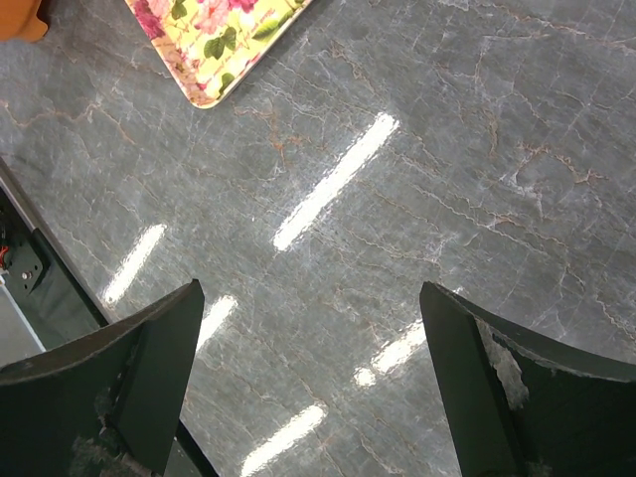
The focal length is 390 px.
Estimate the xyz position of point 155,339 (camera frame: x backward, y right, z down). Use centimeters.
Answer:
(-10.5, -4.4, 2.7)

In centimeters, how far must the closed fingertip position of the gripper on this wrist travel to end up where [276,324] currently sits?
20.8

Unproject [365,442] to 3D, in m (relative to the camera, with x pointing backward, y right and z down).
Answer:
(-0.325, 0.041, 0.171)

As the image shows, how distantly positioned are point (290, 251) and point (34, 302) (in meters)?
0.403

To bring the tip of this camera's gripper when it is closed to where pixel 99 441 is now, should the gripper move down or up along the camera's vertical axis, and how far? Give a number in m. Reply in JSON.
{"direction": "down", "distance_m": 0.021}

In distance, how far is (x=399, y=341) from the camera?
0.299 m

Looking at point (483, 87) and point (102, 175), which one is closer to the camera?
point (483, 87)

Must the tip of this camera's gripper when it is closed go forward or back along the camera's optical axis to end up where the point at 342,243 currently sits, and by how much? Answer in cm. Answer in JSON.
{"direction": "forward", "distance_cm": 15.9}

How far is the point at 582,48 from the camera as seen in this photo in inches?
8.79

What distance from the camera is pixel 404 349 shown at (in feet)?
0.976

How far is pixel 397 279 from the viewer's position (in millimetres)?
292

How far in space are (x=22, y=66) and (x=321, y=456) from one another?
54.4cm

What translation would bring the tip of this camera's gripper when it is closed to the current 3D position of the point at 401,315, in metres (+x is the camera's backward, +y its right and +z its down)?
(-0.146, 0.067, 0.037)

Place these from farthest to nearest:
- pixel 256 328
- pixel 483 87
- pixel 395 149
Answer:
pixel 256 328, pixel 395 149, pixel 483 87

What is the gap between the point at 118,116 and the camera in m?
0.397

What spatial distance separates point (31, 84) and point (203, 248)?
30.8cm

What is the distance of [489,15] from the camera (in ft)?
0.792

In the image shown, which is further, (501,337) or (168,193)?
(168,193)

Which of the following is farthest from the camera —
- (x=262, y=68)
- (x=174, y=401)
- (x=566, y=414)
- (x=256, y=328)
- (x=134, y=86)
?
(x=134, y=86)

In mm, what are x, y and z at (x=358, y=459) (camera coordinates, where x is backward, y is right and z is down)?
(-331, 36, 189)

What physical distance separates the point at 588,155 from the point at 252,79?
0.249 metres

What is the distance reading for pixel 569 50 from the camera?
0.226 meters

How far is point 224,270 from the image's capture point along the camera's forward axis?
36.5 centimetres

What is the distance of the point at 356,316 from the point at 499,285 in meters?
0.109

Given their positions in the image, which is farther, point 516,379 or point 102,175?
point 102,175

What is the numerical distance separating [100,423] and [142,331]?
0.96 inches

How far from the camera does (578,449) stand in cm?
6.3
